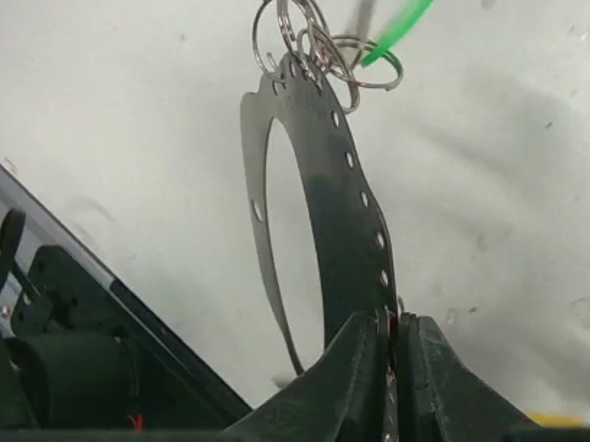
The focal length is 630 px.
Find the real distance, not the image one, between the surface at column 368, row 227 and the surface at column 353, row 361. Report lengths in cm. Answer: Roughly 6.0 cm.
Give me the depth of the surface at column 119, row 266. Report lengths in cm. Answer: Roughly 41.0 cm.
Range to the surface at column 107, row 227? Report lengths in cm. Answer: Roughly 41.7 cm.
